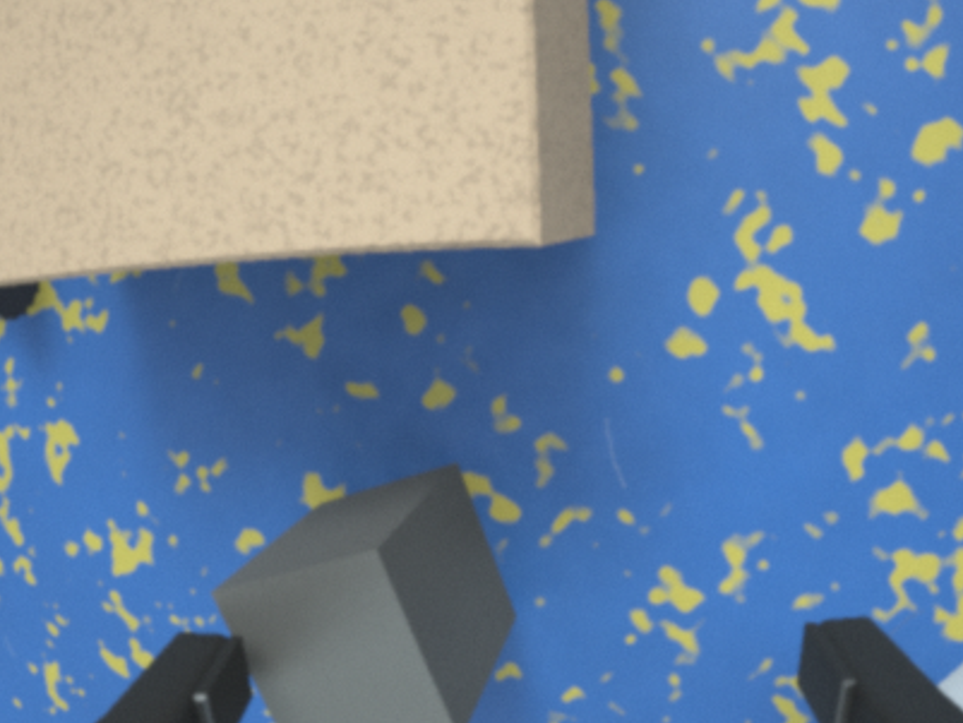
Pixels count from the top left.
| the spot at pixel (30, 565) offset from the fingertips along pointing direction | 6 cm. |
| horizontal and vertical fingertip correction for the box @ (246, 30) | 3 cm left, then 8 cm up. |
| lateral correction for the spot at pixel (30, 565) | Left. |
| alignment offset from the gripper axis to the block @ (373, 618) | 2 cm left, then 1 cm up. |
